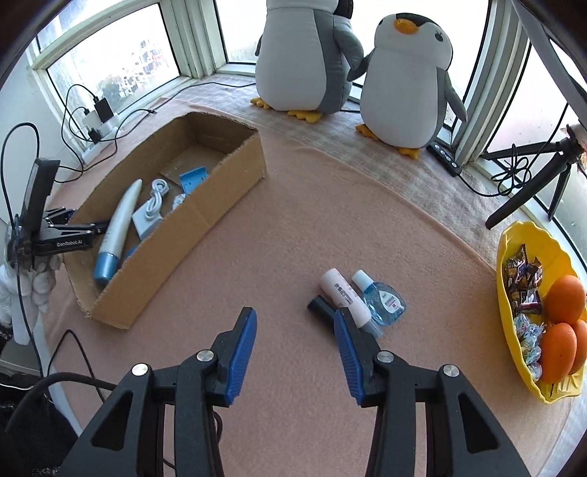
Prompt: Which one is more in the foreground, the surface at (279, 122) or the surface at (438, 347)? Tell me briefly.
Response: the surface at (438, 347)

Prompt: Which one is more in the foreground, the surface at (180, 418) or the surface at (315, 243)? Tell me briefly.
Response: the surface at (180, 418)

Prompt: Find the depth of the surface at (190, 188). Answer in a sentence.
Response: The depth is 24.4 cm.

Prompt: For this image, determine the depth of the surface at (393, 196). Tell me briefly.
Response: About 24.4 cm.

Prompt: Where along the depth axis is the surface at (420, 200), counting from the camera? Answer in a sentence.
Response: I'd estimate 24.4 cm.

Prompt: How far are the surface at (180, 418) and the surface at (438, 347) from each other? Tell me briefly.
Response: Estimated: 21.1 cm.

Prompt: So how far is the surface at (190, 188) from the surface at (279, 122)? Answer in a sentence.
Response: My estimate is 19.0 cm.

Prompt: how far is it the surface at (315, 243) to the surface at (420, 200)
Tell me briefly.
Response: Straight line: 14.8 cm.

